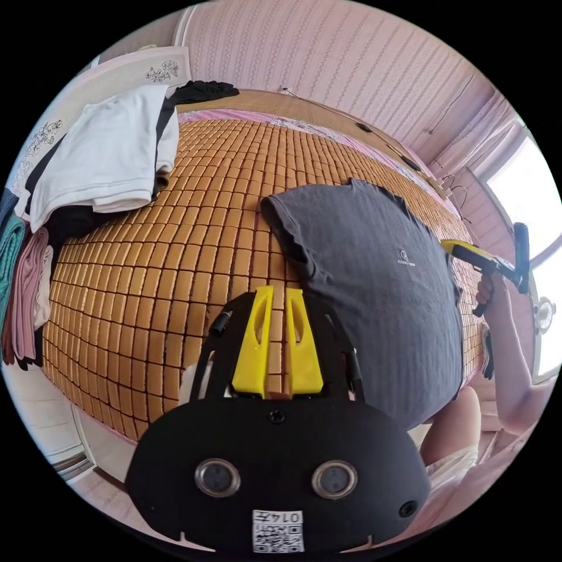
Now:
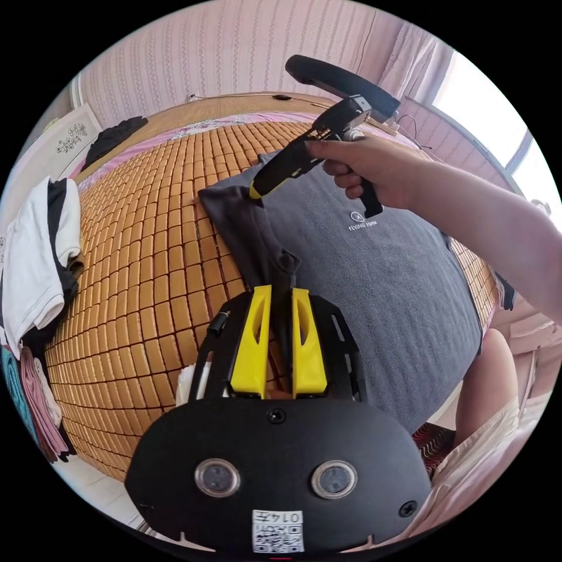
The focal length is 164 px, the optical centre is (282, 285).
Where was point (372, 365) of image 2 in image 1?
[391, 357]
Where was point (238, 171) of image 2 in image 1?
[331, 183]
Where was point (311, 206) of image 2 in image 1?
[378, 234]
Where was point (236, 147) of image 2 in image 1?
[330, 161]
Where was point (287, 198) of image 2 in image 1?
[364, 221]
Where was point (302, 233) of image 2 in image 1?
[370, 250]
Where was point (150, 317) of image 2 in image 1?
[245, 258]
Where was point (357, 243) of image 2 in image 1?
[401, 273]
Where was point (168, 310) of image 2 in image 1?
[266, 260]
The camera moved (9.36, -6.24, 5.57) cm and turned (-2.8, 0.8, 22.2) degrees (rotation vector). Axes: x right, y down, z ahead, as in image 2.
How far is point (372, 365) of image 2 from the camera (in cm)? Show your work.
Same point in image 1: (391, 357)
Lens distortion: too large to triangulate
Depth ≈ 16.4 cm
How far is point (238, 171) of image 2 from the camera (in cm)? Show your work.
Same point in image 1: (331, 183)
Lens distortion: too large to triangulate
Depth ≈ 26.6 cm
